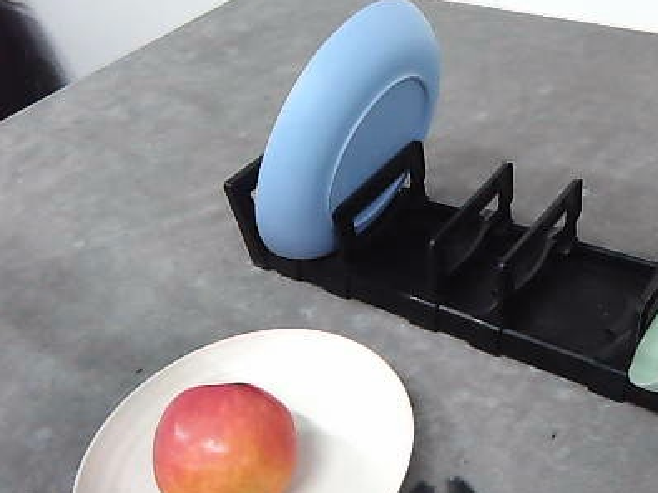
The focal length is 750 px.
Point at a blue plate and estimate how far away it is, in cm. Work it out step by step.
Pixel: (363, 97)
Edges: (260, 232), (428, 22)
Apparent span = √((428 - 260)² + (232 - 22)²) = 269 px
Real span ≈ 18.2 cm
Distance = focal length × real span / apparent span = 750 × 18.2 / 269 = 50.7 cm
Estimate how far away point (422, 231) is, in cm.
59.8
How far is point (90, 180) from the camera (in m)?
0.743
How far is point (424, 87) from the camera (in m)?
0.535
